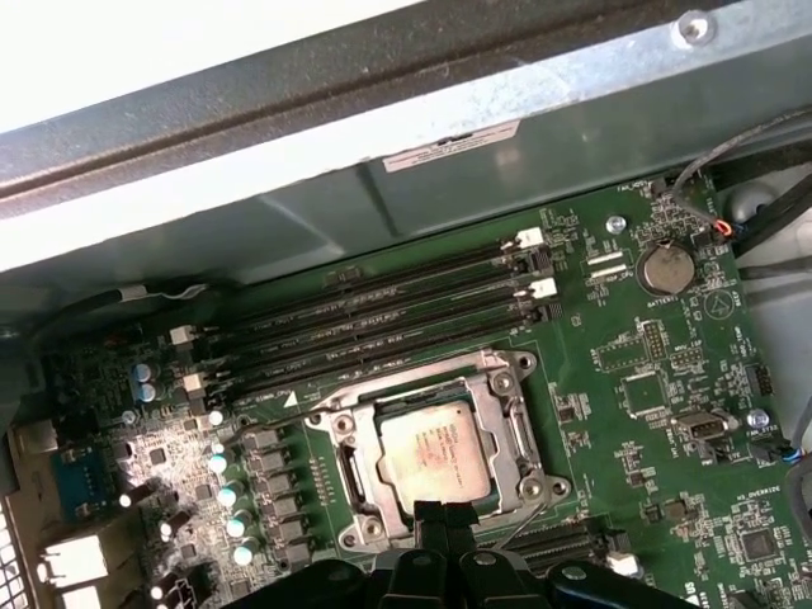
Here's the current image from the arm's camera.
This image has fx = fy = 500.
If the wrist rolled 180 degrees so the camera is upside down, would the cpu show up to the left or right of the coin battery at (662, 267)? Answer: right
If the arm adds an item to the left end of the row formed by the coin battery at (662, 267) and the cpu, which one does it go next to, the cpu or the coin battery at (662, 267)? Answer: the cpu
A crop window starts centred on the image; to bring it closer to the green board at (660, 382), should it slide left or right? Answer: right
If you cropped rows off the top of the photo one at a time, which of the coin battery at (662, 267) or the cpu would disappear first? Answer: the coin battery
